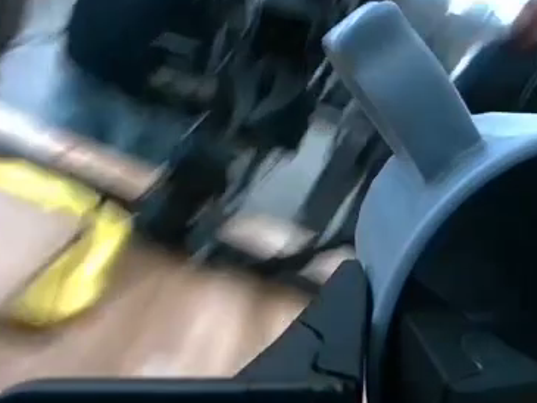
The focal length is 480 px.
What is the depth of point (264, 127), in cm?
35.7
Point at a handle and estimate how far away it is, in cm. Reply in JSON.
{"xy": [387, 66], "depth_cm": 9.0}
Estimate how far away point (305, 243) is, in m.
0.750
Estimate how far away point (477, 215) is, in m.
0.135
